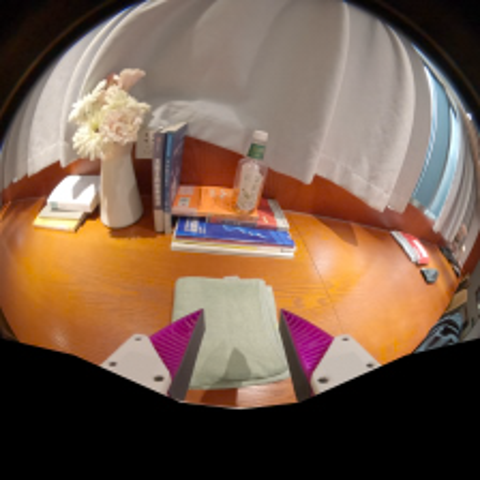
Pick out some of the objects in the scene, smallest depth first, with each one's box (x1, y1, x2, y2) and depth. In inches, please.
folded green cloth: [171, 276, 289, 390]; 10.1 in
blue book: [163, 122, 186, 234]; 11.6 in
white vase: [101, 144, 144, 229]; 15.0 in
clear plastic bottle: [234, 131, 268, 214]; 15.4 in
blue book: [176, 216, 296, 249]; 16.6 in
orange book: [171, 184, 257, 221]; 18.3 in

